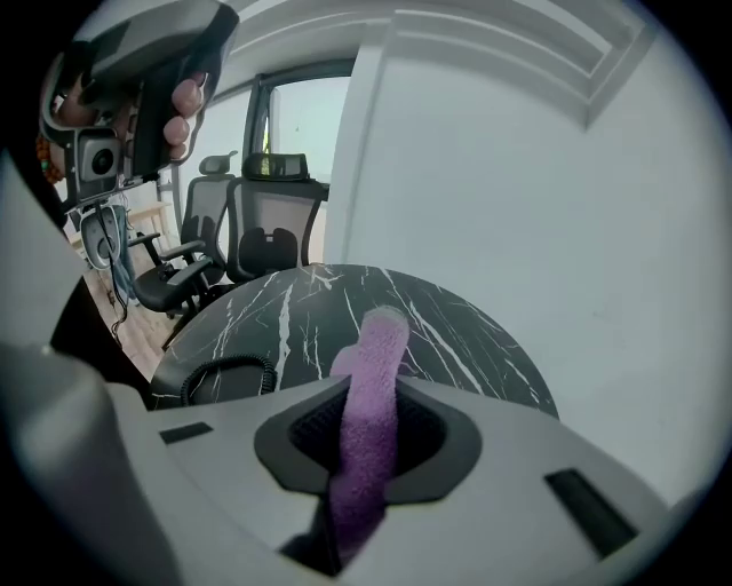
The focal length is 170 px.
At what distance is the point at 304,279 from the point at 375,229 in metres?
0.438

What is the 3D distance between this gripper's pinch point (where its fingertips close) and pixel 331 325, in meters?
0.241

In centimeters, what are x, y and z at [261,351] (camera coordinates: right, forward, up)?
(-18.2, 25.1, -10.1)

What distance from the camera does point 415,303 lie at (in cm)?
45.4

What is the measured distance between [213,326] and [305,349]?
0.193 meters

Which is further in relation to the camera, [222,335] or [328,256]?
[328,256]

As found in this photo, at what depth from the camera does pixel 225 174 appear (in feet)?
2.303

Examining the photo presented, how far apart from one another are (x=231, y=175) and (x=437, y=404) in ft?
4.109

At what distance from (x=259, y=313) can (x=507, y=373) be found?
1.780ft

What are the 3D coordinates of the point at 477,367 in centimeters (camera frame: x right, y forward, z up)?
(21.6, 30.0, -15.5)

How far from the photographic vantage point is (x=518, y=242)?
22.06 inches

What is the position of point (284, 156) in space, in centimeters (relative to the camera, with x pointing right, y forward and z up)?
(-45.5, 71.5, 71.2)

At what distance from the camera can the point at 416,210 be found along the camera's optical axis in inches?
25.72

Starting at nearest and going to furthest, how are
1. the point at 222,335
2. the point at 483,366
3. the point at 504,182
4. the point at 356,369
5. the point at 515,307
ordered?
the point at 356,369
the point at 222,335
the point at 483,366
the point at 504,182
the point at 515,307

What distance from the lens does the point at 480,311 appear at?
48.3 cm

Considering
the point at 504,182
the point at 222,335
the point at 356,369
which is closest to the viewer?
the point at 356,369

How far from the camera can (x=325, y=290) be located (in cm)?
43.1

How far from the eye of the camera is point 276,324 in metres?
0.306

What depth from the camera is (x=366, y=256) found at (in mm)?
835

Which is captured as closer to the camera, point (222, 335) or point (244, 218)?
point (222, 335)

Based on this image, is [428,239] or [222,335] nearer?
[222,335]

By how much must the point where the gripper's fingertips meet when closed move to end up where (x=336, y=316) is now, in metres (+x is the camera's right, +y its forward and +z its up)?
(-0.065, 0.255, 0.000)

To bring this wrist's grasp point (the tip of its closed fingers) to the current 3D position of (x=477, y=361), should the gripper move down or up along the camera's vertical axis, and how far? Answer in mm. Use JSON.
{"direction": "down", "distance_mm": 94}

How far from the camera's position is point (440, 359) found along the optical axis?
0.308 m

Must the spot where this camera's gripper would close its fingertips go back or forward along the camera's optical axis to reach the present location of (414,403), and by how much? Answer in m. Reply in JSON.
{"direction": "back", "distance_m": 0.035}

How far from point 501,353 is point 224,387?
0.548 m

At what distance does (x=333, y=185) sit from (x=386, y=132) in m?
0.309
